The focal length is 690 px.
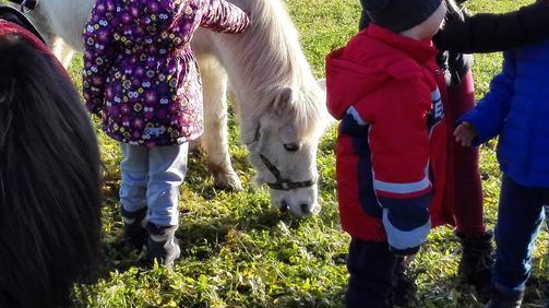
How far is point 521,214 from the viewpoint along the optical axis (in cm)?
296

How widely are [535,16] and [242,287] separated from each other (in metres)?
1.90

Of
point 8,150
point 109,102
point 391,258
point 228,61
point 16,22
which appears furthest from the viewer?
point 228,61

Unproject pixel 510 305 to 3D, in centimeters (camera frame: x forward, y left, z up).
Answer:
(315, -102, -65)

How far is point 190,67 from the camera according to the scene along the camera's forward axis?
3449mm

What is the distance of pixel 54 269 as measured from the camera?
1707mm

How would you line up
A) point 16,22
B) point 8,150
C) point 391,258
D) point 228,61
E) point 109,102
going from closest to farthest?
1. point 8,150
2. point 16,22
3. point 391,258
4. point 109,102
5. point 228,61

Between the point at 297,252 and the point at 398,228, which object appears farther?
the point at 297,252

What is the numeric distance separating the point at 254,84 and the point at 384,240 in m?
1.59

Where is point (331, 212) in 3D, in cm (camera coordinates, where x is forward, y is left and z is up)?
(442, -35, -36)

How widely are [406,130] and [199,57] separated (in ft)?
7.67

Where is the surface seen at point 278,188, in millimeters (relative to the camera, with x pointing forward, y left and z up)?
(4036, -20, -196)

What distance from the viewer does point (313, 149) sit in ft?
13.0

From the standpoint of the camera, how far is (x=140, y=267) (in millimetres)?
3677

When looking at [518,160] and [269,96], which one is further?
[269,96]

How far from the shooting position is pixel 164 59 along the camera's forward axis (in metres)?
3.28

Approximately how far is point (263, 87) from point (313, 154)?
50 cm

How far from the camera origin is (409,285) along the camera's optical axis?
10.9ft

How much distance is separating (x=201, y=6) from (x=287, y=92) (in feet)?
2.41

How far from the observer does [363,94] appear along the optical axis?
7.64ft

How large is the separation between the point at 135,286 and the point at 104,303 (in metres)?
0.25

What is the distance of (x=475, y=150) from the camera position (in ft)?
11.2
